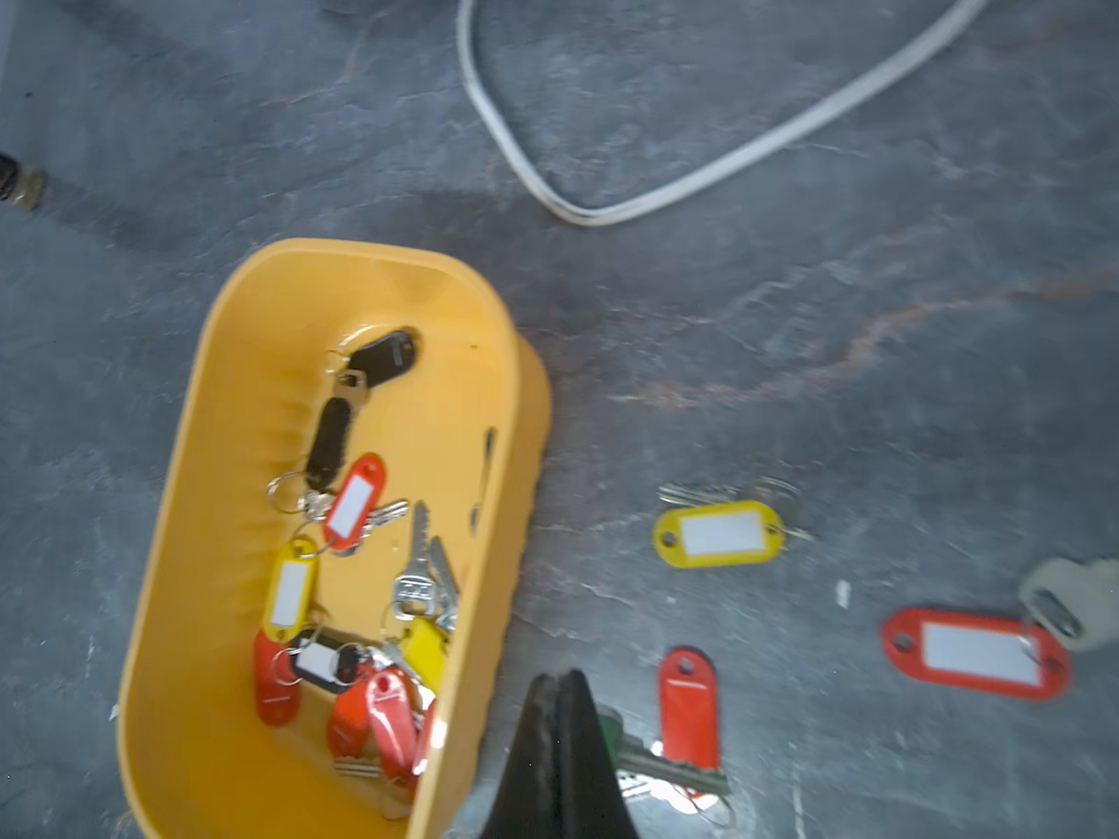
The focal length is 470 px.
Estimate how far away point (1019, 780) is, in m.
0.150
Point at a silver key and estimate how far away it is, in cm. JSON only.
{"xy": [1076, 598], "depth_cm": 14.9}
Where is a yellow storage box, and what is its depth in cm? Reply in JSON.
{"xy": [218, 776], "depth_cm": 21.8}
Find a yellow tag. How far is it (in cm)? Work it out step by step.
Location: (722, 534)
Edge pixels: (654, 540), (784, 529)
Apparent size = sqrt((784 - 654)**2 + (540 - 529)**2) = 130 px
Actual size ~ 5.0 cm
Depth = focal length * actual size / apparent size = 470 * 5.0 / 130 = 18.1 cm
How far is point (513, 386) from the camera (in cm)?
15.5
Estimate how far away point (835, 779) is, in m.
0.167
